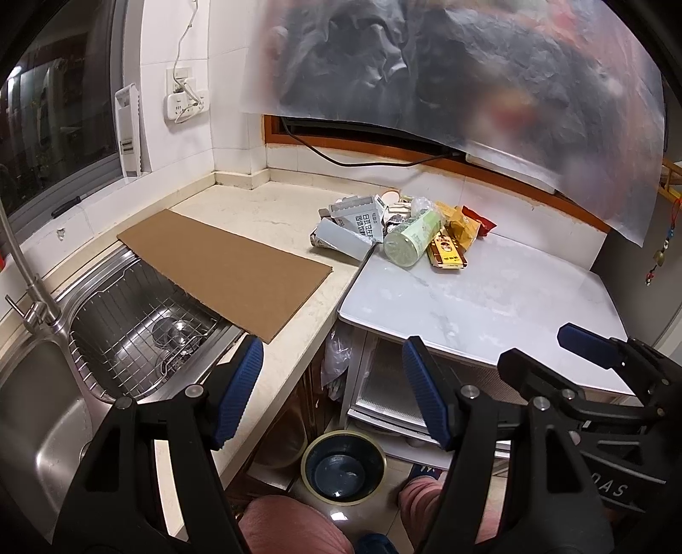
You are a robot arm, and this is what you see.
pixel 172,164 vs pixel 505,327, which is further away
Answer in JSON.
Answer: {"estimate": "pixel 172,164"}
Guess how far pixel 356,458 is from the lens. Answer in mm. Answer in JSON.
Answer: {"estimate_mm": 712}
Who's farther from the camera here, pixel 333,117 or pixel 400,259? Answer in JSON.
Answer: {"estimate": "pixel 333,117"}
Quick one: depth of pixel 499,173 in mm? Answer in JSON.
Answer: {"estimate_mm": 483}
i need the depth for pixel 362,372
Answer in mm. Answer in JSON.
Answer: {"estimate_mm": 448}
